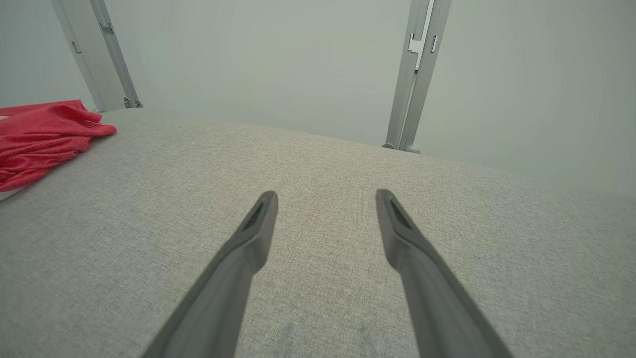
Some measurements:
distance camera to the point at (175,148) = 35.0 cm
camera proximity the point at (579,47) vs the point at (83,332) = the point at (83,332)
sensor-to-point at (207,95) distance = 82.0 cm
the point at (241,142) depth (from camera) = 37.2 cm
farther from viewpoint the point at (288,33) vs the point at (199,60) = the point at (199,60)
